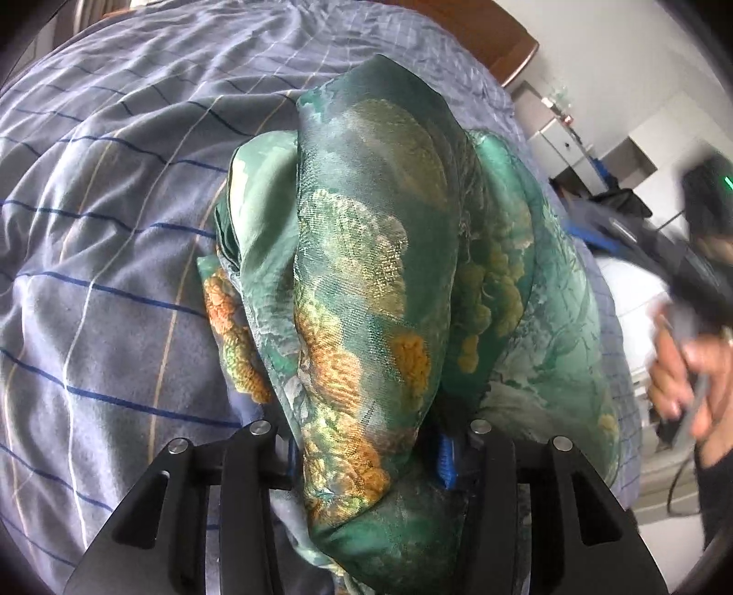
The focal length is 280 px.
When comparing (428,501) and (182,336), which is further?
(182,336)

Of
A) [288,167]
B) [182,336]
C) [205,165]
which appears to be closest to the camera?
[288,167]

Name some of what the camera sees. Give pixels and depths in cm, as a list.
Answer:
- green floral garment (380, 256): 6.4 cm

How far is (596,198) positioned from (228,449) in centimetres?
231.7

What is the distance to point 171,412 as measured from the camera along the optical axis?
3.51 inches

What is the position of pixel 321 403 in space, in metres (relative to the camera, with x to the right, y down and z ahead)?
(-0.011, 0.025, 0.069)

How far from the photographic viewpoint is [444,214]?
0.070 metres

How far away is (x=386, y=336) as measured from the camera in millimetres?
65

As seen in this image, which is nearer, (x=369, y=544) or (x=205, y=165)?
(x=369, y=544)

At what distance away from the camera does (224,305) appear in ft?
0.347

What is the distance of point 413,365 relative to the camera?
6.8 centimetres

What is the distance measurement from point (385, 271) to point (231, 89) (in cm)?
24.0

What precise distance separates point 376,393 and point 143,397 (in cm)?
9.6

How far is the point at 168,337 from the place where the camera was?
0.101 m

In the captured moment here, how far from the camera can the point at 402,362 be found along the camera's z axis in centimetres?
6.7

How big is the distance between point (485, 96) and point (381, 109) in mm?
1312

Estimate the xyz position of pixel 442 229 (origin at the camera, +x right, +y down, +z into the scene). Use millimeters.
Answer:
(20, -20, 70)

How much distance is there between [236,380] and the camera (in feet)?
0.320
